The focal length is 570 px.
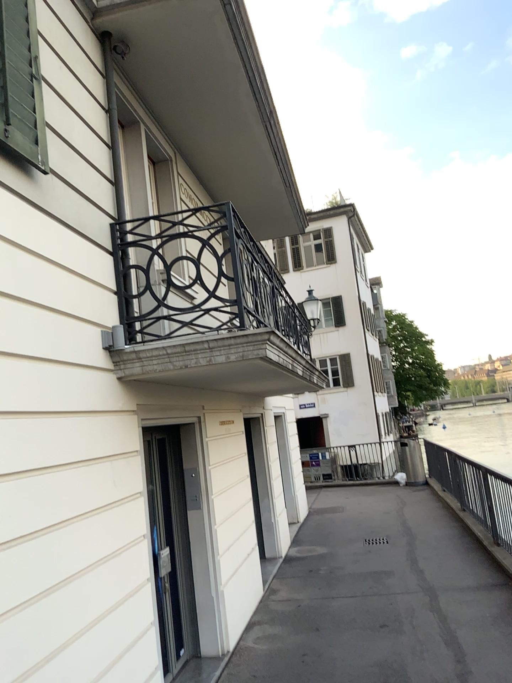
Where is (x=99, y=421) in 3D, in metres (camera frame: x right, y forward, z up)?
(-0.93, 3.36, -0.48)

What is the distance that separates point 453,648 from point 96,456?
3502 mm

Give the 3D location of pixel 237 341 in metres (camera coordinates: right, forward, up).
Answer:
(-0.12, 3.52, -0.01)

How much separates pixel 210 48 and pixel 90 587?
396 cm

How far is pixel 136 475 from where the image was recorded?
376 centimetres

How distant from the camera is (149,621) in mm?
3703

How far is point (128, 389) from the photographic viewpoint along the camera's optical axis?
391 centimetres

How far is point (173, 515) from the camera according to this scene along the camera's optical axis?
495 centimetres

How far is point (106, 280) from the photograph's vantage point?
12.4 ft

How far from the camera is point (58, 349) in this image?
3021 millimetres

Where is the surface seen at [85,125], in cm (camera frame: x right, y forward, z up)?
(-113, 374, 141)

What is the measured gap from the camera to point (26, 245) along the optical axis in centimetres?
285

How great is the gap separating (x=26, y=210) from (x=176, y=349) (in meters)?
1.21

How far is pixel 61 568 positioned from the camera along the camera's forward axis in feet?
8.97

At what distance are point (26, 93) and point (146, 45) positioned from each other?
208 centimetres

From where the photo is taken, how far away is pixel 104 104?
4145mm
